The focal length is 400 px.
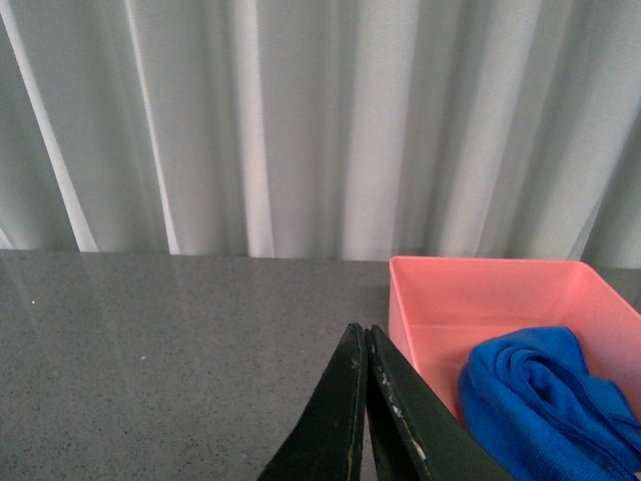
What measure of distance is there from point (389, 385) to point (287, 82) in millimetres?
534

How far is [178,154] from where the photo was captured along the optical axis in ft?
1.985

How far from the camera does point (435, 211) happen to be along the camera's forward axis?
2.214 feet

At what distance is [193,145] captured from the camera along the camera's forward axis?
2.002 feet

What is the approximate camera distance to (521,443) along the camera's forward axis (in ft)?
1.051

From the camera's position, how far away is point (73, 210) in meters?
0.648

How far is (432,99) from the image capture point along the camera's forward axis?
0.576 m

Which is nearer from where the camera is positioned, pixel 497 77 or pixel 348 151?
pixel 497 77

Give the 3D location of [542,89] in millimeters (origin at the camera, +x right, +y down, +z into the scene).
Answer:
(313, -220, 558)

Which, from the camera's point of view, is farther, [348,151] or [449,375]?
[348,151]

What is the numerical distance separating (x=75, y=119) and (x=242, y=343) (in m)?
0.410

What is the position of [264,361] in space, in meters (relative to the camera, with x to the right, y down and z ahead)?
(-0.067, 0.140, 0.482)

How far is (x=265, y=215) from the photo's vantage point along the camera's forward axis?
647mm

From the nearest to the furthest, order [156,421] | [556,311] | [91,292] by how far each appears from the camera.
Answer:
[156,421] → [556,311] → [91,292]

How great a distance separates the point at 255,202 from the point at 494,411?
44.4 cm

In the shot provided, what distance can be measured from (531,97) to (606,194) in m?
0.198

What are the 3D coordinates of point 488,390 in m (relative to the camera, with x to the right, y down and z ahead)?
(0.150, 0.130, 0.355)

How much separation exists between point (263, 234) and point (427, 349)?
32.2cm

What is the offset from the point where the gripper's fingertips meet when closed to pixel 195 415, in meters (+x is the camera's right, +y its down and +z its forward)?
(-0.138, 0.155, 0.314)

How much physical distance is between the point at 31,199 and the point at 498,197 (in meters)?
0.771

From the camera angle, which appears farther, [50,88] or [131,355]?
[50,88]

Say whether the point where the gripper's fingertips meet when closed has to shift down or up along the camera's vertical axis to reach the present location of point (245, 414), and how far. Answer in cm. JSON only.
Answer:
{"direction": "down", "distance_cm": 15.5}

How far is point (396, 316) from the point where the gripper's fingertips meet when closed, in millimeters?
350

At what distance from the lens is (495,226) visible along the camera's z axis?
2.166 feet

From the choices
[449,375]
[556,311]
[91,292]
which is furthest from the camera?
[91,292]

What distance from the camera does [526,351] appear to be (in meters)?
0.361

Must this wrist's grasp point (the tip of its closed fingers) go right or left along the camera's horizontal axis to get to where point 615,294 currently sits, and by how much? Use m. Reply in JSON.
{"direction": "right", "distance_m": 0.319}
